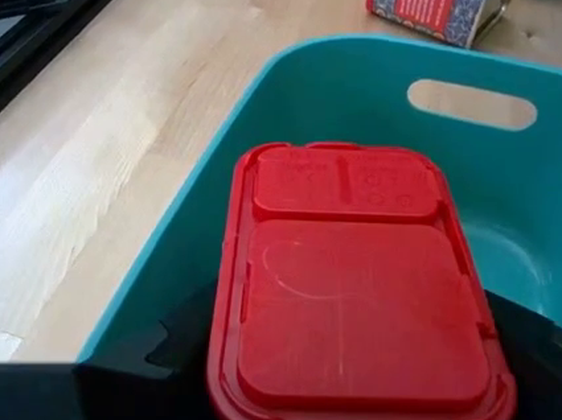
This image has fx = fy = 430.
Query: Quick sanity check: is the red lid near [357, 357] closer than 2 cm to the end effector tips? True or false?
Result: false
